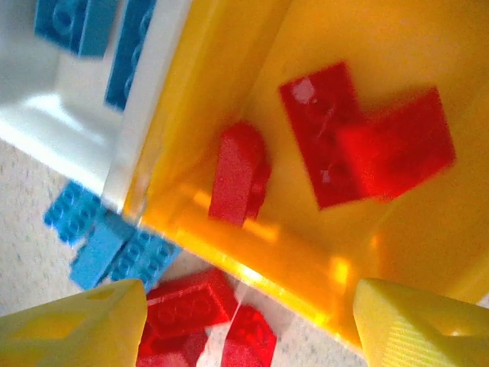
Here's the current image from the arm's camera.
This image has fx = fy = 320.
If only the left half of the picture were kept, would the blue brick at (75, 15) be cropped out?
(a) no
(b) yes
(a) no
To grab the small red lego at (251, 339) from the side while staying clear of the blue brick at (75, 15), approach from its left or right side, camera's view?
(a) left
(b) right
(b) right
Treating the picture as a map oriented with north at the top, which is further south: the small red lego at (251, 339) or the blue brick at (75, 15)?
(a) the blue brick
(b) the small red lego
(b) the small red lego
